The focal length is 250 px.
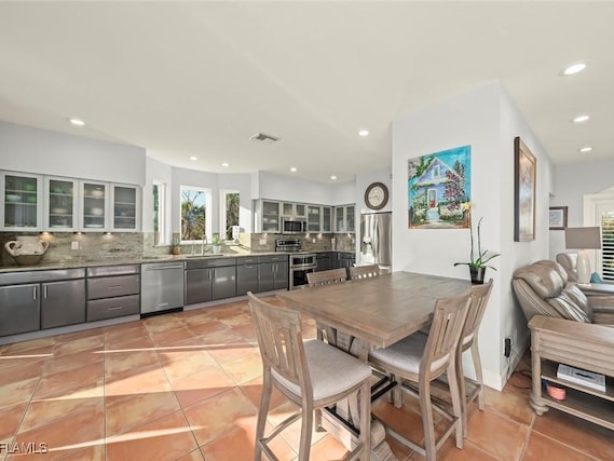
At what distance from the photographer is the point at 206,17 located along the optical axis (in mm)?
1592

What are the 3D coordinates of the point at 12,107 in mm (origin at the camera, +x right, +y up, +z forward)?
(-3111, 1304, 2852)

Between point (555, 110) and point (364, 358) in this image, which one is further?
point (555, 110)

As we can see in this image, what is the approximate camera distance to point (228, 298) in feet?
16.1

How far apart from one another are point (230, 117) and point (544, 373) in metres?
3.67

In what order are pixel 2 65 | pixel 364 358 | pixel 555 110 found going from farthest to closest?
pixel 555 110
pixel 2 65
pixel 364 358

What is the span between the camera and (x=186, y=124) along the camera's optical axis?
3.18 metres

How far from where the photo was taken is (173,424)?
1.79 metres

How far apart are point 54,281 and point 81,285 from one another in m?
0.26

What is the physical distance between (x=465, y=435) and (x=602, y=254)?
16.6 ft

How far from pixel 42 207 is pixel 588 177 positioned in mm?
8571

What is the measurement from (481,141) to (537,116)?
1.23 m

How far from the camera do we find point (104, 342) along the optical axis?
3154 millimetres

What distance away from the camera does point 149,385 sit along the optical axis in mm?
2258

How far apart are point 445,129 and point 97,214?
468 cm

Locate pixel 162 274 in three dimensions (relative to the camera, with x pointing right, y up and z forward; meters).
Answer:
(-2.29, -0.71, 4.17)

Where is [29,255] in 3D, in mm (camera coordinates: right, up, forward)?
(-3496, -315, 3394)

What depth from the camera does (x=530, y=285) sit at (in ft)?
6.99

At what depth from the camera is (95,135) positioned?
3627 mm

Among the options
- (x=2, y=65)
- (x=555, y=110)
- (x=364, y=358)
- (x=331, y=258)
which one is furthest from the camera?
(x=331, y=258)

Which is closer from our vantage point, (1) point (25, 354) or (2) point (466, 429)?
(2) point (466, 429)

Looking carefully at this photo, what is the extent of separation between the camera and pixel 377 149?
3.99 m

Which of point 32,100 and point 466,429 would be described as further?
point 32,100
